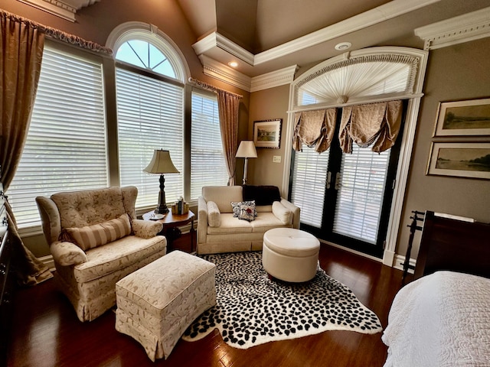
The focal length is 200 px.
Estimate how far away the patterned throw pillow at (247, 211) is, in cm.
285.4
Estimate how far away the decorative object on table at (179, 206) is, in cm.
251.8
